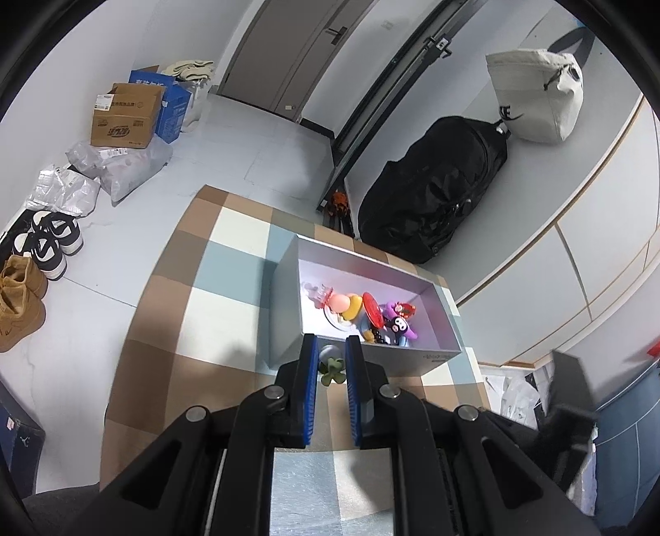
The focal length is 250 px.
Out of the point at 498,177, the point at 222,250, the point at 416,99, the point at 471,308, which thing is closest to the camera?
the point at 222,250

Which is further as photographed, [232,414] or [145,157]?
[145,157]

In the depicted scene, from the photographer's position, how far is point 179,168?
0.905 m

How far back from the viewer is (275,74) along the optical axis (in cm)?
169.1

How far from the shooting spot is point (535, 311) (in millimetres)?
627

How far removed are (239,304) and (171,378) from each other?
0.091 meters

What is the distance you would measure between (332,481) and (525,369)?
67.32 inches

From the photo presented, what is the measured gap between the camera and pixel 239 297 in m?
0.218

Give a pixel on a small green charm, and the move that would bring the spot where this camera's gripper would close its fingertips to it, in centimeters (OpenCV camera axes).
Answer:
(333, 370), offset (0.2, 0.8, -1.3)

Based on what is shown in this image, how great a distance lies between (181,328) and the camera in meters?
0.170

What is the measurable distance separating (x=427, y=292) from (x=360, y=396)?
245 mm

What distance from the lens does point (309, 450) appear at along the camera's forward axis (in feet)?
0.529

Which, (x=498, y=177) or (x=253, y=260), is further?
(x=498, y=177)

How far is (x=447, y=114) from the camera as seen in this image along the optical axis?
728mm

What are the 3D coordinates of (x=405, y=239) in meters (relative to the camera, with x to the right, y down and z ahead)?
(0.181, -0.098, 0.580)

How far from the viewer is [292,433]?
6.5 centimetres

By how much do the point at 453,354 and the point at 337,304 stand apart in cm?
13.1

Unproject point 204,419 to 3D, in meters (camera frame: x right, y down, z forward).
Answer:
(-0.039, 0.043, 0.063)
